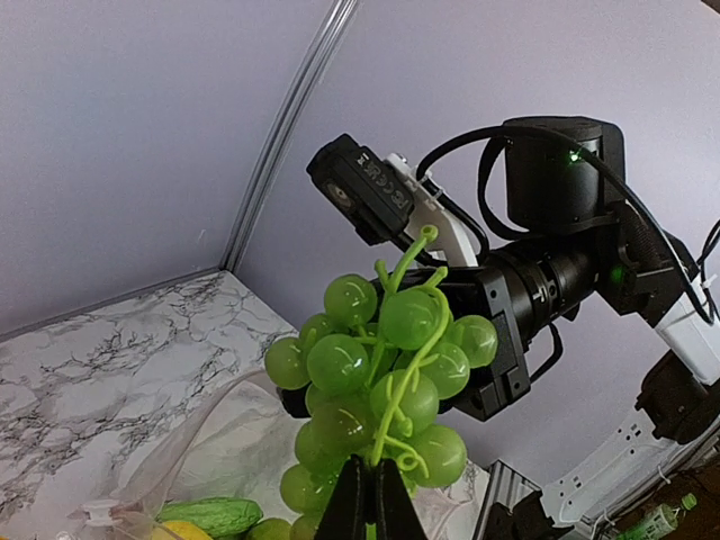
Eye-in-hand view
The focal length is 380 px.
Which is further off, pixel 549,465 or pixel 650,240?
pixel 549,465

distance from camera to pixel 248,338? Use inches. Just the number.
26.3

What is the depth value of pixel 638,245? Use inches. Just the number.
7.4

